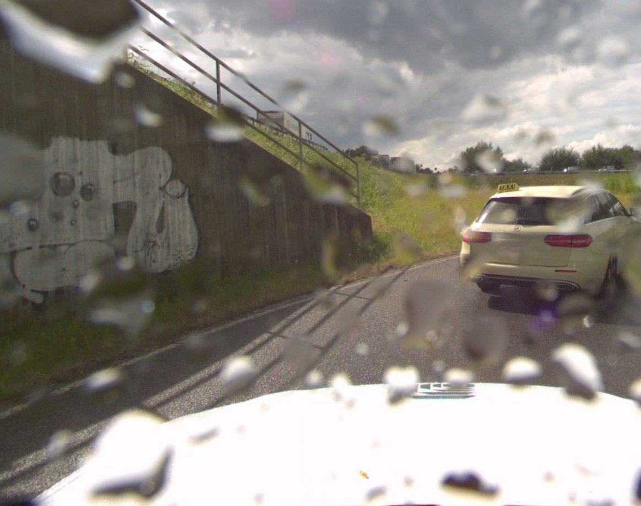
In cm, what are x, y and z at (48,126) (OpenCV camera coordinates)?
(-331, -162, 737)

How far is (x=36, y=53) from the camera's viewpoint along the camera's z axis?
282 inches

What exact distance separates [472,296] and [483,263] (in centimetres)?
50

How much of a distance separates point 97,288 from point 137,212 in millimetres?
1162

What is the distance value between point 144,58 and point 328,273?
445cm

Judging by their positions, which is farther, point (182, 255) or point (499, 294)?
point (182, 255)

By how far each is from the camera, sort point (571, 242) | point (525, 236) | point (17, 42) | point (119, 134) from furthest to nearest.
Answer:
1. point (119, 134)
2. point (17, 42)
3. point (525, 236)
4. point (571, 242)

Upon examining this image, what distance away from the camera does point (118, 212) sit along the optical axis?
8.15 metres

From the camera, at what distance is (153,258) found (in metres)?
8.69

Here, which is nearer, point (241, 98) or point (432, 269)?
point (432, 269)

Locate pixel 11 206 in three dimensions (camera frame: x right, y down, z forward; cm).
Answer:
(-347, -59, 702)

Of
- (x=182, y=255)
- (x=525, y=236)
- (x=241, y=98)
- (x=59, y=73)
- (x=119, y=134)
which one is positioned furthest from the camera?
(x=241, y=98)

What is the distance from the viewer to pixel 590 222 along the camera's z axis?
608cm

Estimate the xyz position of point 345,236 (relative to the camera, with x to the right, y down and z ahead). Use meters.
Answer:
(0.68, -0.40, 12.31)

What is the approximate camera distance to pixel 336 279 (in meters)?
8.77

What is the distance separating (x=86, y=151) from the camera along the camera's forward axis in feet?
25.4

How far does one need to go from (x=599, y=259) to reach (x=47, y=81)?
23.5 ft

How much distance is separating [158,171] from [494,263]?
5324mm

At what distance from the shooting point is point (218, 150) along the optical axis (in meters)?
9.73

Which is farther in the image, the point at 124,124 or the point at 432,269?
the point at 432,269

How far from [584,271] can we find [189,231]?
614 cm

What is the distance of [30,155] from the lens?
7105 mm

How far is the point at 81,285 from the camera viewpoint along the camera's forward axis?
7762 mm
